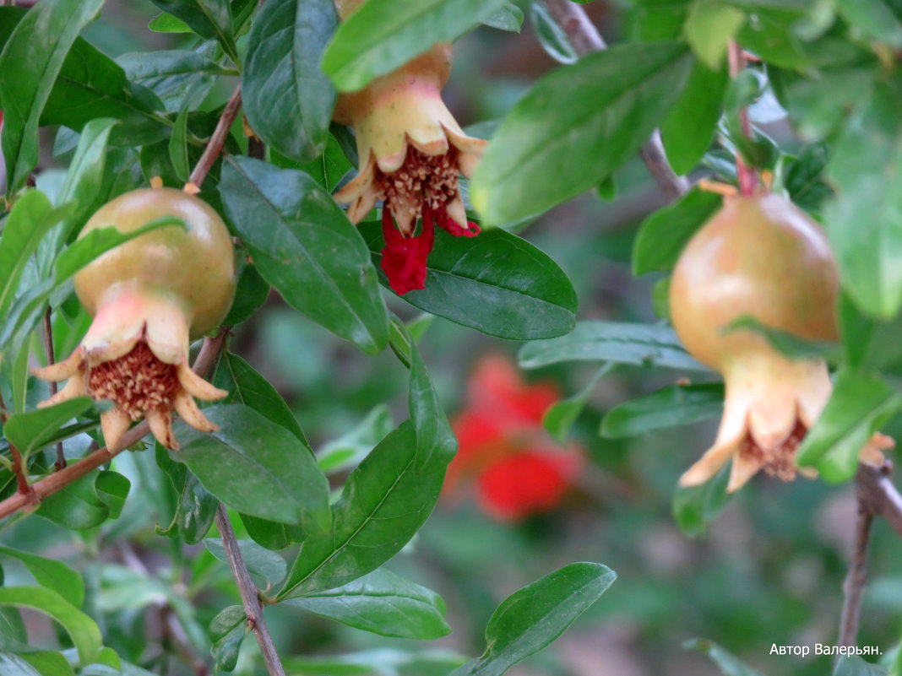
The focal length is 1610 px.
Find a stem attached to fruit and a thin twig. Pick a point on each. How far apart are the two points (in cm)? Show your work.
Stem attached to fruit: at (745, 124), depth ≈ 29.5 cm
Thin twig: at (51, 383), depth ≈ 38.1 cm
Difference in the image plane ≈ 15.7 cm
Depth difference = 38.1 - 29.5 = 8.6 cm
Total distance = sqrt(difference in the image plane^2 + depth difference^2) = sqrt(15.7^2 + 8.6^2) = 17.9 cm
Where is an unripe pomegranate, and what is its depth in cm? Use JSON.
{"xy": [776, 295], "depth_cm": 27.4}
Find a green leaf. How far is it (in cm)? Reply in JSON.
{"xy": [576, 128], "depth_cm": 27.9}
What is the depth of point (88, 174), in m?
0.313
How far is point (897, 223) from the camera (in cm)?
24.2
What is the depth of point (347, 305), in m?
0.312
